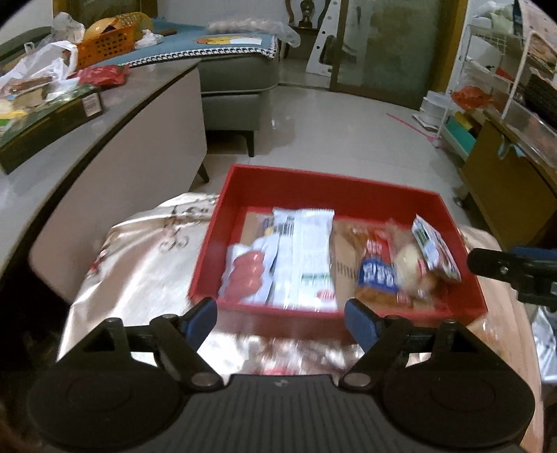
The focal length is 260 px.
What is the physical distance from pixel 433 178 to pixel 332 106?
0.743m

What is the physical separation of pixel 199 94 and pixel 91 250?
0.497 meters

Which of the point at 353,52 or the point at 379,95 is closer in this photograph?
the point at 353,52

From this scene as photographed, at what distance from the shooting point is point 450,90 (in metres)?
1.129

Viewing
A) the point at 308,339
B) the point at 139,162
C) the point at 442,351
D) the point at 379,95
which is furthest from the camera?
the point at 379,95

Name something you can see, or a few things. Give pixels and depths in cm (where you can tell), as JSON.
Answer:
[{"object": "dark box", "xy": [45, 128]}, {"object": "white chocolate-wafer packet", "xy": [434, 250], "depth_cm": 23.4}, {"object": "orange basket", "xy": [104, 45]}, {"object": "grey sofa", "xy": [237, 77], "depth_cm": 64.1}, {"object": "white wrapper", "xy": [306, 250], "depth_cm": 25.5}, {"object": "grey table", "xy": [146, 90], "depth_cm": 35.3}]

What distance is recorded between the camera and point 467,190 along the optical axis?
805mm

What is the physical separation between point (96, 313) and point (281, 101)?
142.5 centimetres

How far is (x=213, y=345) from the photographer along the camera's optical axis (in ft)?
0.767

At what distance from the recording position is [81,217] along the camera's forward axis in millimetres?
243

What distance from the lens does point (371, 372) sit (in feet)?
0.205

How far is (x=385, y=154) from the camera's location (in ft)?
3.371

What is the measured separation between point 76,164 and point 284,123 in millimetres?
1058

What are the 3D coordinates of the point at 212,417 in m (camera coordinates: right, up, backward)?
(-0.015, -0.038, -0.046)

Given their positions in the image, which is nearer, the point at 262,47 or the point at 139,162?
the point at 139,162

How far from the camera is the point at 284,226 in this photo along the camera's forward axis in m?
0.277

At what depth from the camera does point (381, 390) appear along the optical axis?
0.054m

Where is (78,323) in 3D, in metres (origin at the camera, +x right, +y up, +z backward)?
(-0.216, -0.086, -0.206)
